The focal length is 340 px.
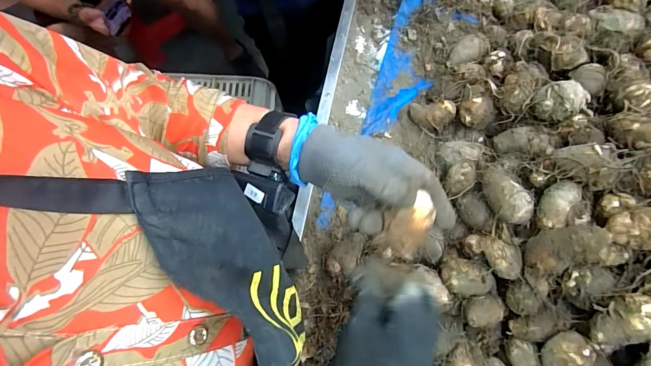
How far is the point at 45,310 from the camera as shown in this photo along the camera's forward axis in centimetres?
15.7

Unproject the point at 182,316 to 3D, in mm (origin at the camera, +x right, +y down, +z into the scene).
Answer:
(-89, 83, 211)

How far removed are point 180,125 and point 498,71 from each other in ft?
1.522

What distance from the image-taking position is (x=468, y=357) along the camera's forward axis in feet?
1.351

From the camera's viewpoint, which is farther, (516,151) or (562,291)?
(516,151)

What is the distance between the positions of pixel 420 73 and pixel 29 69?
1.669 feet

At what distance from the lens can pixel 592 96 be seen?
0.433 meters

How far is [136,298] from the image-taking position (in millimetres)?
192

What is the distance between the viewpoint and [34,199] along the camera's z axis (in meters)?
0.161

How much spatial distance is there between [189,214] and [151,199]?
27 mm

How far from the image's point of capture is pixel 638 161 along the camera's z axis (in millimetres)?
348

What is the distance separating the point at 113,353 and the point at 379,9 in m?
0.612

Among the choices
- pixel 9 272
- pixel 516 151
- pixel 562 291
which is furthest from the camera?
pixel 516 151

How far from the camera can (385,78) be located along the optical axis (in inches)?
22.33

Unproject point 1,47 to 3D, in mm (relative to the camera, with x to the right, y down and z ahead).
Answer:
(-182, -76, 190)

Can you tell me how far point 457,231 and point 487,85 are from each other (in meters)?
0.220

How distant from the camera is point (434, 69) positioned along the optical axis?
0.560 m

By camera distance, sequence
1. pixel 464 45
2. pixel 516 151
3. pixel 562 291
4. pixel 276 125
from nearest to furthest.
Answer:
pixel 276 125 → pixel 562 291 → pixel 516 151 → pixel 464 45

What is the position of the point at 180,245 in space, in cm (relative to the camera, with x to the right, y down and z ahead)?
(-9.1, 3.9, 21.3)

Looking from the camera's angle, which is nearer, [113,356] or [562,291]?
[113,356]

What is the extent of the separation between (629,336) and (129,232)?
0.441 m

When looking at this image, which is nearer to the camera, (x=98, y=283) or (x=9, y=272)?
(x=9, y=272)

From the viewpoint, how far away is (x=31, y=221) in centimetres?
16.3
